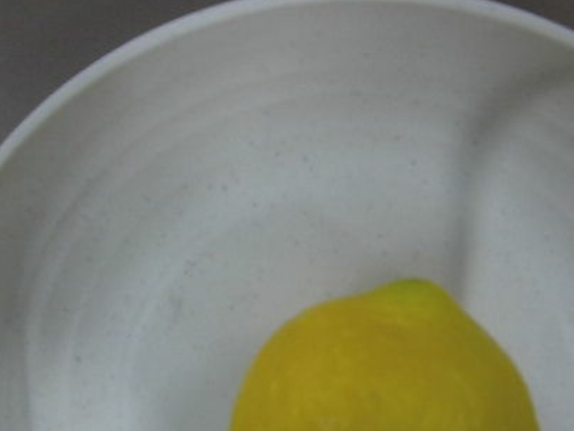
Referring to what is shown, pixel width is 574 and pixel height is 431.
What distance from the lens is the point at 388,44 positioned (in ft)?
0.442

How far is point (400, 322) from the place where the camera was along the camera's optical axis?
13.0cm

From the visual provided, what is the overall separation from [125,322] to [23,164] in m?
0.047

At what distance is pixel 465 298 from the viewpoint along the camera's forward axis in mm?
155

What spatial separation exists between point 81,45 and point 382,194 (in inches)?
3.11

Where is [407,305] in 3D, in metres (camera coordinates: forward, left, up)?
(0.137, -0.025, -0.019)

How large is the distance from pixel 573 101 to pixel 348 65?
4.7 cm

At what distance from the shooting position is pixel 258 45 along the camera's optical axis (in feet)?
0.444

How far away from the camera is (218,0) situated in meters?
0.154

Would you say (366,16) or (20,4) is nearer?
(366,16)

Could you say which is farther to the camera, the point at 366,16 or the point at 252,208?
the point at 252,208

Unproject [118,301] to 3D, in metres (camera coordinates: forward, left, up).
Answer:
(0.161, 0.041, -0.021)

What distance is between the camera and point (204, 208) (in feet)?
0.512

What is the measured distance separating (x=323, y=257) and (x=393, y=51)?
0.050 m

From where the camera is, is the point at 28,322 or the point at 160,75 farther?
the point at 28,322

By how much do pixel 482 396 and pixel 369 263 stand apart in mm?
44

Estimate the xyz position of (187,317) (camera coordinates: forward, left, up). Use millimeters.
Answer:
(162, 24, -25)

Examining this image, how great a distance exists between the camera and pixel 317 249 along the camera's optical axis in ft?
0.513

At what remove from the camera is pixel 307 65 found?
140 millimetres

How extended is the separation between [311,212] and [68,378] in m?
0.073

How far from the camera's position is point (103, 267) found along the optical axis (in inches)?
6.25
